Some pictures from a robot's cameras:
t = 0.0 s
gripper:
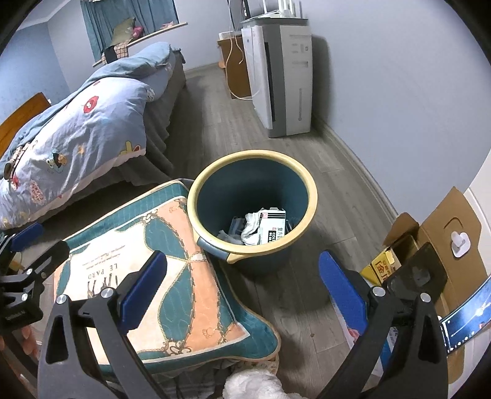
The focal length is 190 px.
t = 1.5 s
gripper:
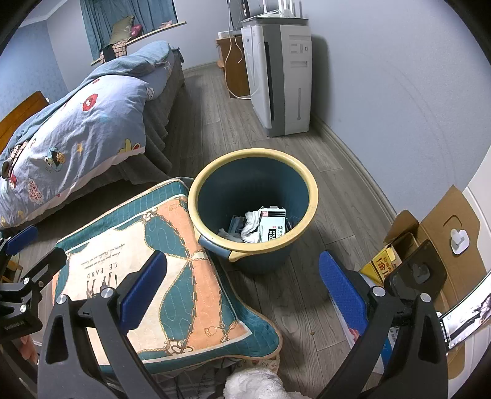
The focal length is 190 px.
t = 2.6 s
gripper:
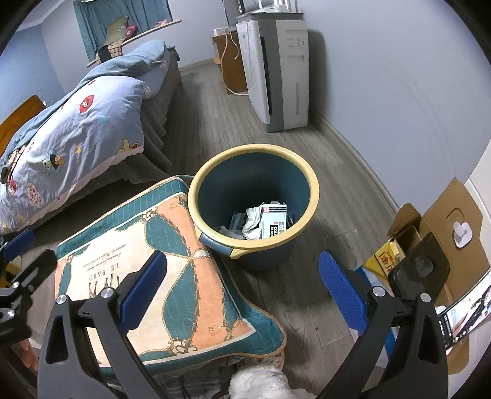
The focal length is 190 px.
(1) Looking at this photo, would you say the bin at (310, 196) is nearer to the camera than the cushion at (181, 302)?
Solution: No.
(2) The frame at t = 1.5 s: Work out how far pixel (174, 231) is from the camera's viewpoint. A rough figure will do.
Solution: Approximately 368 mm.
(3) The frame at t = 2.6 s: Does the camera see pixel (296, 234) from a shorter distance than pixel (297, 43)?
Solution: Yes.
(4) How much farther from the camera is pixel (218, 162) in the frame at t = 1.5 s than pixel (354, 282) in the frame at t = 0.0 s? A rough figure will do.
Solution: 364 mm.
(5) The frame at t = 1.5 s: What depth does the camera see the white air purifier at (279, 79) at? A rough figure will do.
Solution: Approximately 688 mm.
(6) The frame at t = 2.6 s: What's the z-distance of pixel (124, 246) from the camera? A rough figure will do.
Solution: Approximately 359 mm.
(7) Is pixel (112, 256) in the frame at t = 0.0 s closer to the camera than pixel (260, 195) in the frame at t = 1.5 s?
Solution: Yes.
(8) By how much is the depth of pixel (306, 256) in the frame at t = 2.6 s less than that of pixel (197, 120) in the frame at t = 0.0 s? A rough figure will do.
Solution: 659 mm.
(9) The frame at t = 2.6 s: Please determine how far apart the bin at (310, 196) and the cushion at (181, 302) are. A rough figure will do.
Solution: Approximately 301 mm.
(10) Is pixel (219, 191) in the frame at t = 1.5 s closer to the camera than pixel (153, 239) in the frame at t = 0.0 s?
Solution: No.
